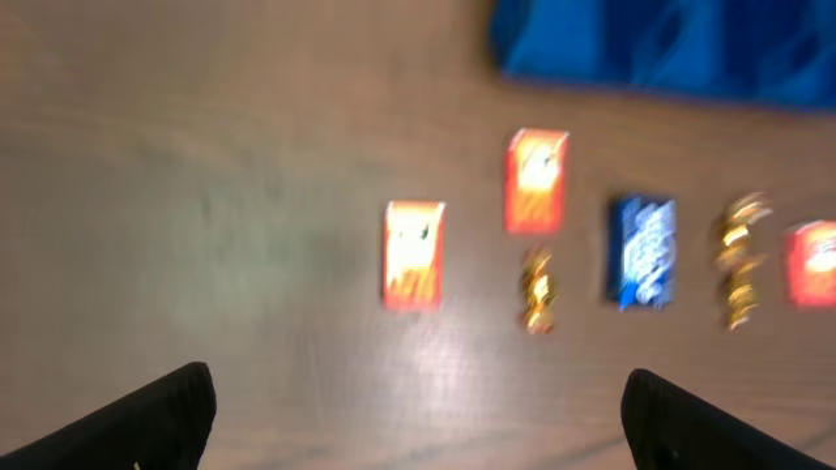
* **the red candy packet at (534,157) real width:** 4.5 cm.
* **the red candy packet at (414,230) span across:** 4.0 cm.
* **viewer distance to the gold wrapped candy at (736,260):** 33.6 cm.
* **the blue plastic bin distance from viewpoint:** 30.3 cm.
